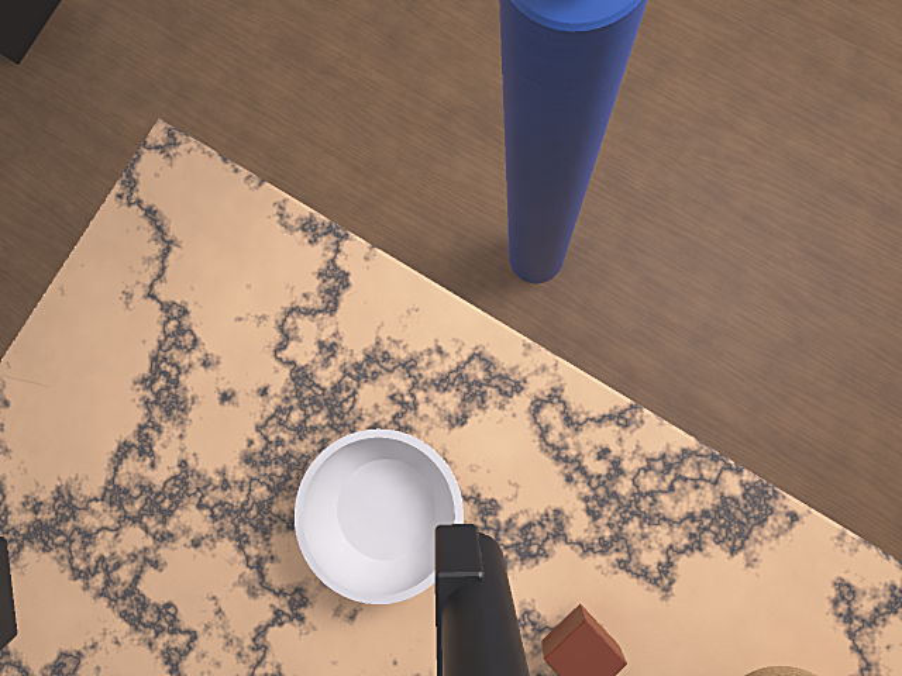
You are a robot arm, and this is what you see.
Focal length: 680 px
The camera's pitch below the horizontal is 82 deg.
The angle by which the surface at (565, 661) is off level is 0 deg.
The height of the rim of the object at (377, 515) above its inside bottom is 22 mm.
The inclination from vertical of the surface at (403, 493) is 90 deg.
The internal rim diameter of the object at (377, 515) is 80 mm.
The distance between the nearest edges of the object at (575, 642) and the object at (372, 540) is 64 mm.
